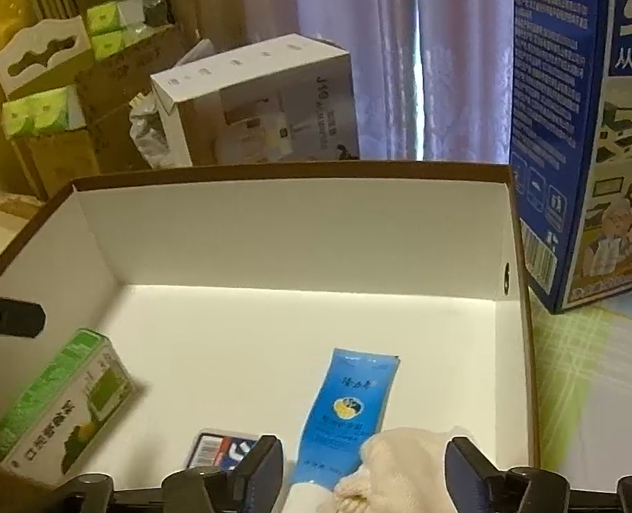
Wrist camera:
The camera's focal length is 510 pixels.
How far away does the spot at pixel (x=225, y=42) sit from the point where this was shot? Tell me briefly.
Approximately 164.3 centimeters.
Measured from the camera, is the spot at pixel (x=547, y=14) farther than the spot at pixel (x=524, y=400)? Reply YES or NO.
YES
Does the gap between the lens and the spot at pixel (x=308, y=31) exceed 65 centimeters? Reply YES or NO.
YES
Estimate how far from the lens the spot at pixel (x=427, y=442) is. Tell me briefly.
Maybe 25.3 centimeters.
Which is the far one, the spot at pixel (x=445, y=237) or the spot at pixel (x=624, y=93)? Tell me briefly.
The farther one is the spot at pixel (x=445, y=237).
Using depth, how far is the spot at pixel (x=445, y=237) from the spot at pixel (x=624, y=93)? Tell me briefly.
Best guess: 15.6 centimeters.
